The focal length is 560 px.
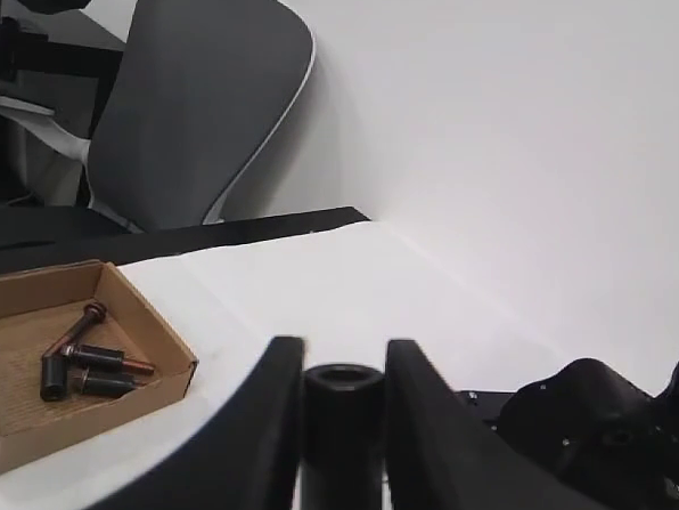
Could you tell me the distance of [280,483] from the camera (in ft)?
0.29

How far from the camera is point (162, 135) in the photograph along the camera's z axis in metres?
1.10

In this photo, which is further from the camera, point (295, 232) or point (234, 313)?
point (295, 232)

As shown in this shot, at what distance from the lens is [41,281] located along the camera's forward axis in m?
0.50

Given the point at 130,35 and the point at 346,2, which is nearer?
the point at 346,2

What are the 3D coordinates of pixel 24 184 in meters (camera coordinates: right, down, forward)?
(-1.057, -0.238, 1.892)

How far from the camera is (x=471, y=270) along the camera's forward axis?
0.84m

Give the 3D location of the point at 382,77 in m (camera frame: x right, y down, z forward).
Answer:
(0.069, -0.289, 0.903)

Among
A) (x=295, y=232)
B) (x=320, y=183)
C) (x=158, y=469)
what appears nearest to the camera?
(x=158, y=469)

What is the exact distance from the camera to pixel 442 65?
82.5 cm

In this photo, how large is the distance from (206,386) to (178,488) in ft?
1.49

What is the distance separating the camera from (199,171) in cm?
103.5

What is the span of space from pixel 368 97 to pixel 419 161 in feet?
0.48

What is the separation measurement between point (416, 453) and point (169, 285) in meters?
0.56

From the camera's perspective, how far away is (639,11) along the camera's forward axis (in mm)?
644

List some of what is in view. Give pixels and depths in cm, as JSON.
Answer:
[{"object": "black sleeve", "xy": [342, 436], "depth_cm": 10.4}]

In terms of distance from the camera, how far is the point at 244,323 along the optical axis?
1.938ft

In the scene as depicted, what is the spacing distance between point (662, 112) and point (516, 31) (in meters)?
0.21
